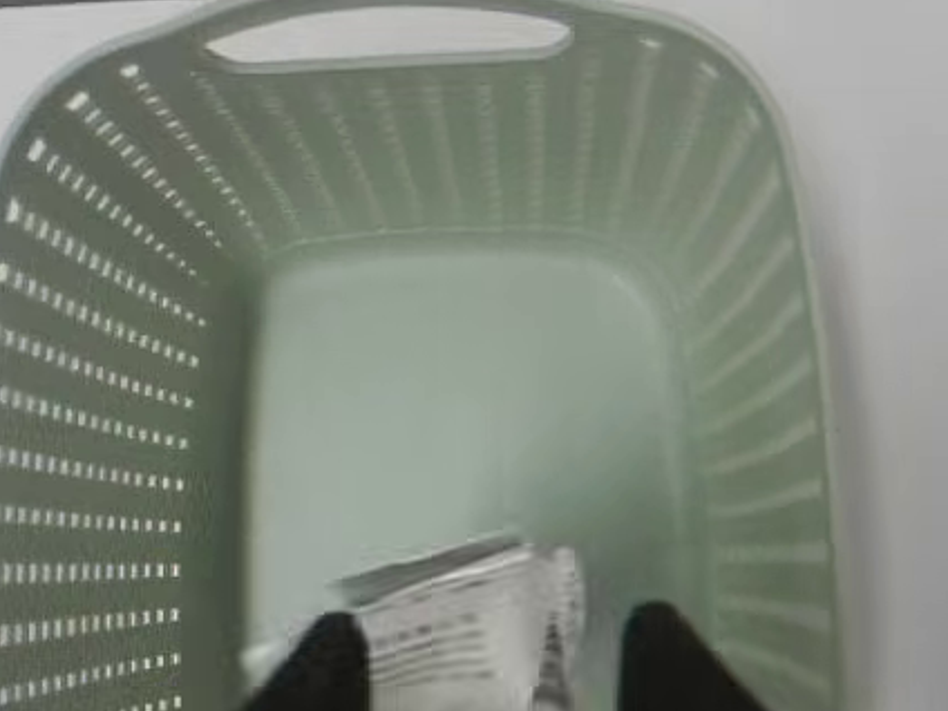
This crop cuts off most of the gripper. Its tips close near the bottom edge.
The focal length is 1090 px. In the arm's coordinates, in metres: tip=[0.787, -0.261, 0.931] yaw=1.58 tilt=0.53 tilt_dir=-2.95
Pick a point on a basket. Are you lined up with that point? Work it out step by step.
Basket: at (316, 323)
Going straight down, the gripper lands at: (546, 630)
Error right in the picture ≈ -0.058 m
Error up in the picture ≈ 0.077 m
Picture right, in the arm's axes = (cos(yaw), sin(yaw)) = (cos(1.58), sin(1.58)) = (-0.009, 1.000)
Picture up, in the arm's axes = (-sin(yaw), cos(yaw)) = (-1.000, -0.009)
Move = error right × picture right + error up × picture up = -0.058 × (-0.009, 1.000) + 0.077 × (-1.000, -0.009) = (-0.076, -0.059) m
Goal = tip + move = (0.787, -0.261) + (-0.076, -0.059) = (0.711, -0.320) m
Length of the move = √((-0.076)² + (-0.059)²) = 0.096 m
Lined up (within 0.02 m)? 0.096 ≥ 0.02, so no
